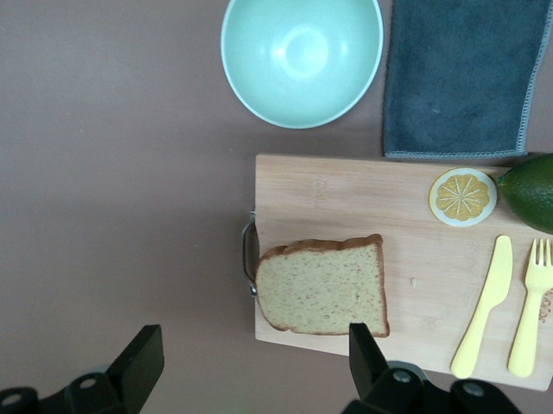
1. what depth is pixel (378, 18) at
Somewhere near 9.9 in.
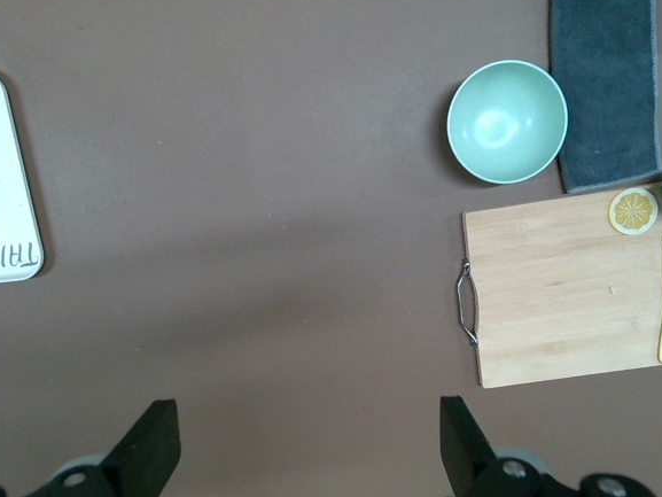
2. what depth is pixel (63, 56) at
Somewhere near 21.3 in.
